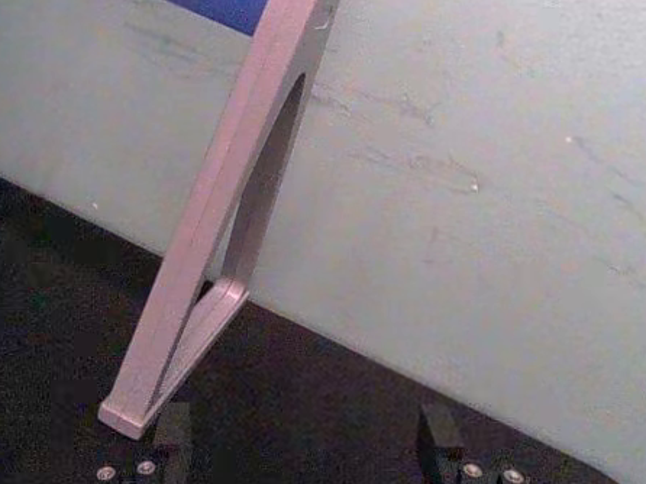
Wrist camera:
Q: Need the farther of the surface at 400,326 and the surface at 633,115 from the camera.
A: The surface at 400,326.
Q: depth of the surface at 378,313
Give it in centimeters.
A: 44 centimetres.
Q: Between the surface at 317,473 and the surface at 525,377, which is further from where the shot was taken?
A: The surface at 525,377.
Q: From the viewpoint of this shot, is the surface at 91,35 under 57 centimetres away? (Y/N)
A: Y.
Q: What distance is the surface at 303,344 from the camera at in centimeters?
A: 42 centimetres.
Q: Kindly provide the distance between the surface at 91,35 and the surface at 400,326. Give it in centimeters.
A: 32 centimetres.
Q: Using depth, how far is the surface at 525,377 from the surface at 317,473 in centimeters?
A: 19 centimetres.
